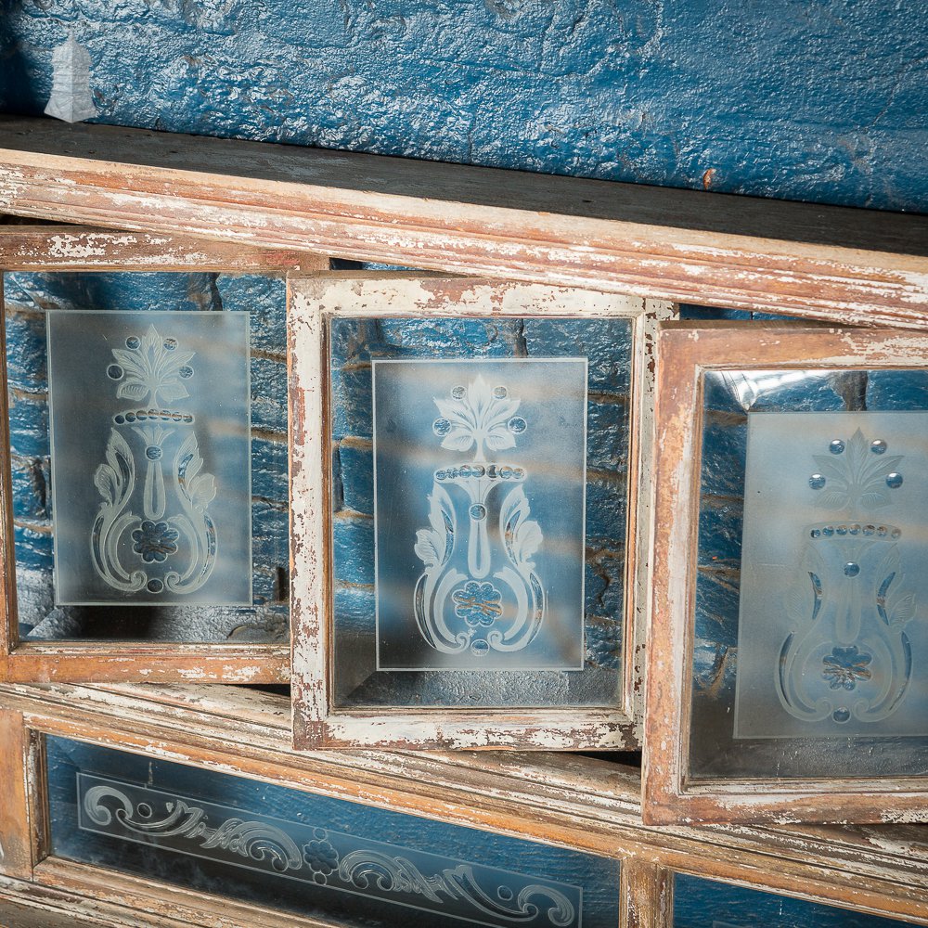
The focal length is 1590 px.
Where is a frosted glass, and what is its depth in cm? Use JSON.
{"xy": [478, 514], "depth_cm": 130.5}
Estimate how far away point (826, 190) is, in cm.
122.4
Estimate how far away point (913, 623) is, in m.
1.240
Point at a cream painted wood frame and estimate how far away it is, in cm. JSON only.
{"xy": [318, 517], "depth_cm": 128.2}
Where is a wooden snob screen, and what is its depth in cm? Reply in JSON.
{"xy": [468, 511], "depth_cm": 130.4}
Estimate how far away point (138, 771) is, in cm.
152.3
